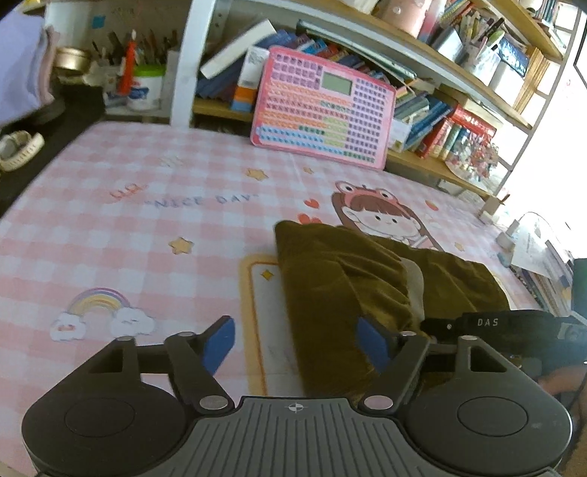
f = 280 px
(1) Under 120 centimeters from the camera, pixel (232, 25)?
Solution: yes
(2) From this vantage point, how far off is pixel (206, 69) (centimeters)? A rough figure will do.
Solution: approx. 43 centimeters
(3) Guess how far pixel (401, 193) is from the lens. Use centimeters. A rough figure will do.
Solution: approx. 57 centimeters
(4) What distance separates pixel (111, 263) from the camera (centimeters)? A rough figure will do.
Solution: approx. 24 centimeters
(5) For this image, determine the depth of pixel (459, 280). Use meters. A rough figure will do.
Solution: approx. 0.36 meters
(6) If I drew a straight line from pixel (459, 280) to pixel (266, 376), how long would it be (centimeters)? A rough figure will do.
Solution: approx. 31 centimeters
